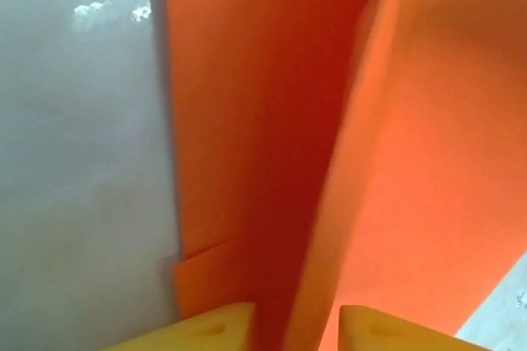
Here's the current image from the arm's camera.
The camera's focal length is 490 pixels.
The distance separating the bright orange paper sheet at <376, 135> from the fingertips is 4.0 cm.
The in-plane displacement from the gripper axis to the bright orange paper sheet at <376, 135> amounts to 1.5 cm right and 3.2 cm up.
